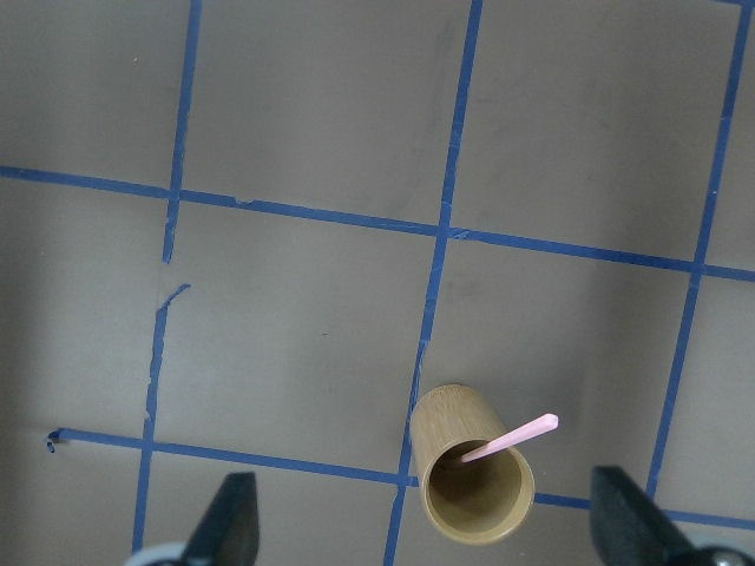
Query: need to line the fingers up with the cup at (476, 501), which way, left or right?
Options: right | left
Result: right
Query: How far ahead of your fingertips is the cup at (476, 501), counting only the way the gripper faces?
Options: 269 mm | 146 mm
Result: 269 mm
